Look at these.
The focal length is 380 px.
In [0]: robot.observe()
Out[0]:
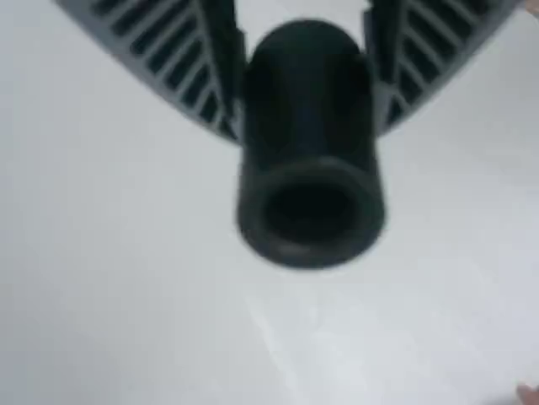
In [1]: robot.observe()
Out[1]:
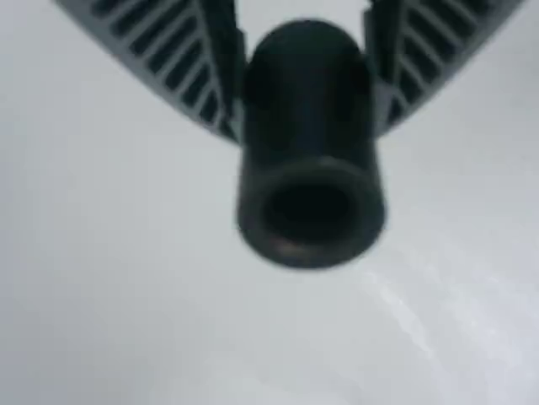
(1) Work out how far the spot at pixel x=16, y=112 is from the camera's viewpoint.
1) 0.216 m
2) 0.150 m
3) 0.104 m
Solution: 1
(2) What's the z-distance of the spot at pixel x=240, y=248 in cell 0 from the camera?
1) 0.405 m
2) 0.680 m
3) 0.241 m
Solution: 3
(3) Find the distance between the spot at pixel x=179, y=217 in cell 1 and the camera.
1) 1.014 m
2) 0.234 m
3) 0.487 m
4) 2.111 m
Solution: 2
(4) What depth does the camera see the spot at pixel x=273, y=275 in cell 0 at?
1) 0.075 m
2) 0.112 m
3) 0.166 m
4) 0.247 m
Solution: 4
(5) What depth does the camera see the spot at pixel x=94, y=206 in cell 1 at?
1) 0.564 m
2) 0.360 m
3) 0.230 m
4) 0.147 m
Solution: 3
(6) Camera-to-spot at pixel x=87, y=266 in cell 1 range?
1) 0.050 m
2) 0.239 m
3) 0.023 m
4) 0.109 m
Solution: 2
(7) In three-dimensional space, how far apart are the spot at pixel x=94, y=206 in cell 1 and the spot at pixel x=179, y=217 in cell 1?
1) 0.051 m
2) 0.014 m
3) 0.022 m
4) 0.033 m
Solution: 1
